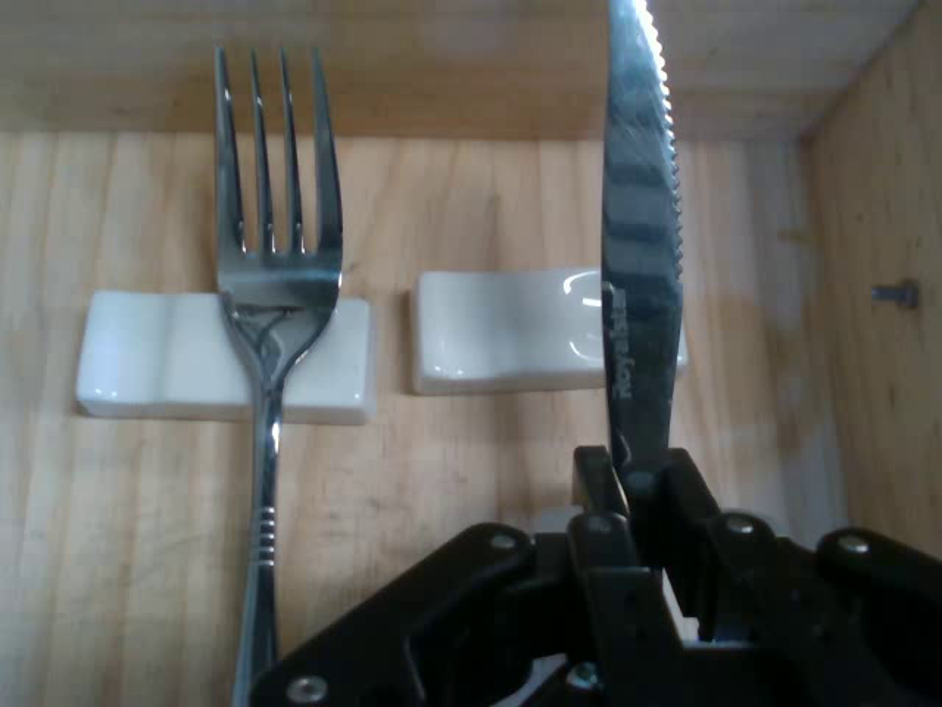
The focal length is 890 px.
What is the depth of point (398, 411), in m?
0.25
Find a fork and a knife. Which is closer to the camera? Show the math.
Fork: pixel (275, 295), depth ≈ 23.6 cm
Knife: pixel (642, 293), depth ≈ 17.0 cm
Comparison: 17.0 < 23.6
Answer: knife
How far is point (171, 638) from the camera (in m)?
0.23
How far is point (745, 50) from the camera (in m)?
0.24
